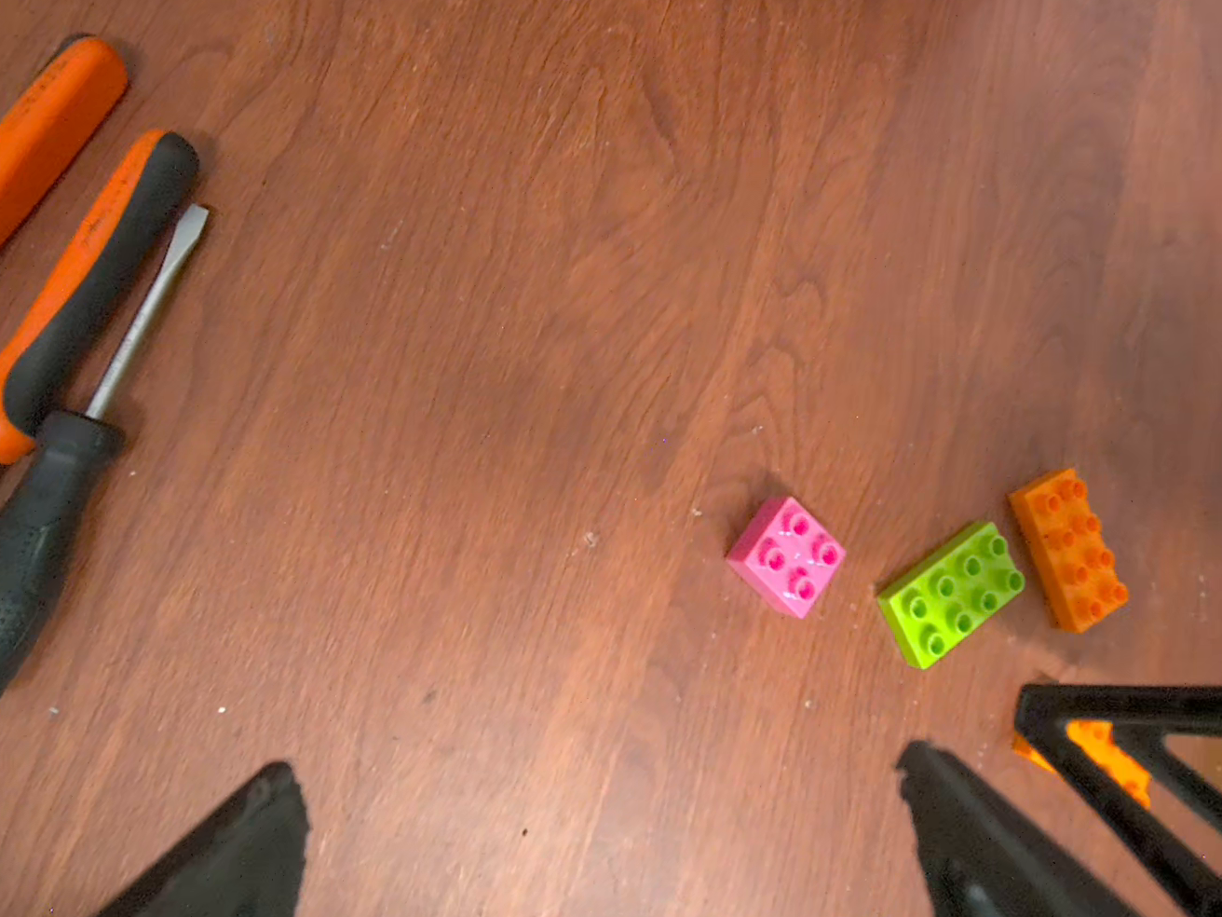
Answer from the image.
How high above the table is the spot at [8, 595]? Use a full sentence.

The spot at [8, 595] is 0.024 meters above the table.

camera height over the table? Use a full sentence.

The camera is 0.243 meters above the table.

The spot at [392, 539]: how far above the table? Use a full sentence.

The spot at [392, 539] is 0.000 meters above the table.

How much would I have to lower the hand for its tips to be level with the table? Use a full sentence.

To bring its tips level with the table, the hand must descend 0.146 meters.

